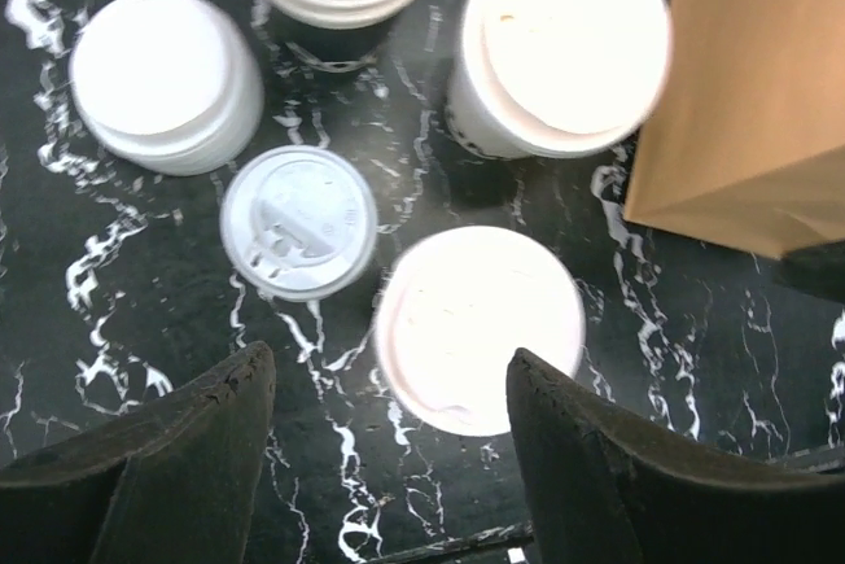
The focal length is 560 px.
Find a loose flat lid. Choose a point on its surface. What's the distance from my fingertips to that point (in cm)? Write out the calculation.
Where the fingertips would meet: pixel (387, 358), depth ≈ 14.9 cm
Loose flat lid: pixel (297, 223), depth ≈ 31.7 cm
Ahead = object depth - fingertip depth = 31.7 - 14.9 = 16.8 cm
Right of the fingertips ≈ -5.4 cm
Down from the fingertips ≈ -5.6 cm
Total distance = √(ahead² + right² + down²) = √(16.8² + (-5.4)² + (-5.6)²) = 18.5 cm
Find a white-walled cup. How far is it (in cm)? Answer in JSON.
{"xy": [556, 60], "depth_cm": 22.2}
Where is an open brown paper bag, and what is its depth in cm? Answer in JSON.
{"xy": [804, 104], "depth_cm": 20.3}
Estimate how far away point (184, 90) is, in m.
0.275
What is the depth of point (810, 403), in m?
0.378
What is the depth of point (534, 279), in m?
0.229
